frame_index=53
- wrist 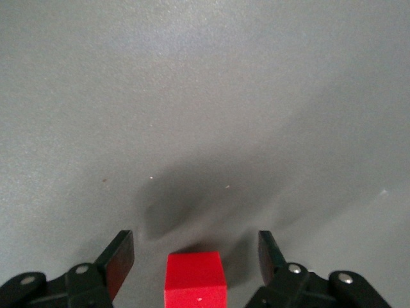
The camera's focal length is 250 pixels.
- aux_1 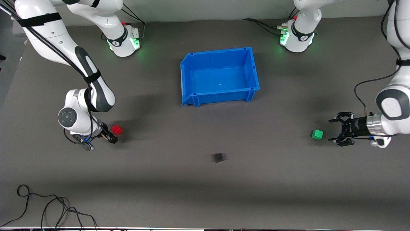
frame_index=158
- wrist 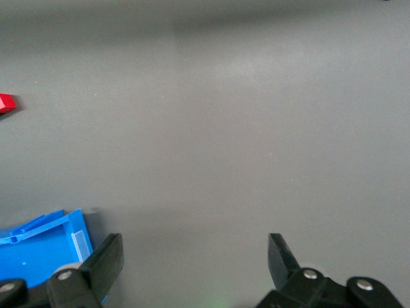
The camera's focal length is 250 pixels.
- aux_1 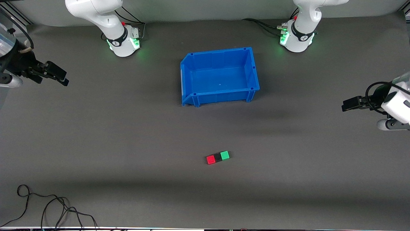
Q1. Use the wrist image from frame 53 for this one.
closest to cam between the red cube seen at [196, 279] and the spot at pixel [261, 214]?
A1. The red cube seen at [196, 279].

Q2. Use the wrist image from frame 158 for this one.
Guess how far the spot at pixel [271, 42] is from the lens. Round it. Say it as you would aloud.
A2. Twenty-three inches.

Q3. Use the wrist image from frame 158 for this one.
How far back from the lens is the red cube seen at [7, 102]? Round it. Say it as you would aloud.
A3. Twenty-three inches.

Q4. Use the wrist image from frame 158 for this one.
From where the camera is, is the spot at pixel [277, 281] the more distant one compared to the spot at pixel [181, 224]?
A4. No.

